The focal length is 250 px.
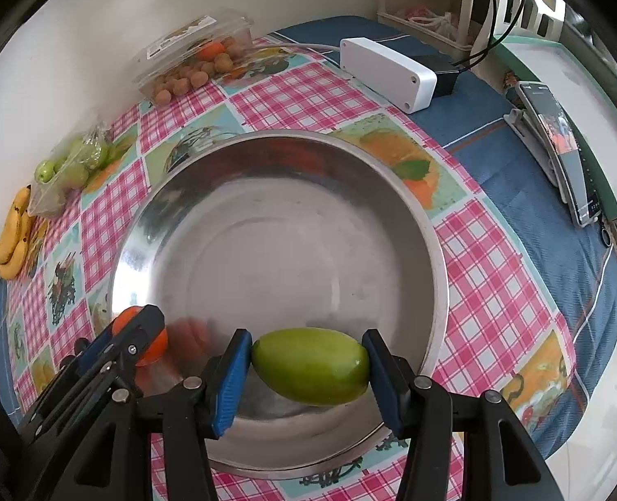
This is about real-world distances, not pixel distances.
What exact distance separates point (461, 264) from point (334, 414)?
0.424ft

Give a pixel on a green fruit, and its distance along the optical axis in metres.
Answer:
[310, 366], 0.093 metres

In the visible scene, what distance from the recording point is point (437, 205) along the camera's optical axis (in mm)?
170

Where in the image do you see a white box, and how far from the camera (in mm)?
[388, 73], 192 mm

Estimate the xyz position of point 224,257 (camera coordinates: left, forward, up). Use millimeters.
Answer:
(60, 174, -4)

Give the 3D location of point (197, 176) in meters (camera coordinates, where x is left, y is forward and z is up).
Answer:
(0.086, 0.177, 0.059)

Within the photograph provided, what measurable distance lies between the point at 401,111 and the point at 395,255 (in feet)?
0.525

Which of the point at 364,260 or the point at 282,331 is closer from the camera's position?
the point at 282,331

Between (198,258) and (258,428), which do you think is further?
(198,258)

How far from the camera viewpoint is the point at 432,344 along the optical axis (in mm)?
110

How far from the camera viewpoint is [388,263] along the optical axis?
0.496 feet

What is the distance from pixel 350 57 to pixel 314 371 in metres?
0.295

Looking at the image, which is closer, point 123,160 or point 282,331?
point 282,331

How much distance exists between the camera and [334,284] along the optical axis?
157 millimetres

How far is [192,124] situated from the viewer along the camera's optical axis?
239 mm

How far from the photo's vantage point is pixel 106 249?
203 millimetres

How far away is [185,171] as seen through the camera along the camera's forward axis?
17.1 cm

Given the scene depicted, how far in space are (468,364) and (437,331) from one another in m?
0.053

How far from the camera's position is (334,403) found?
95 millimetres
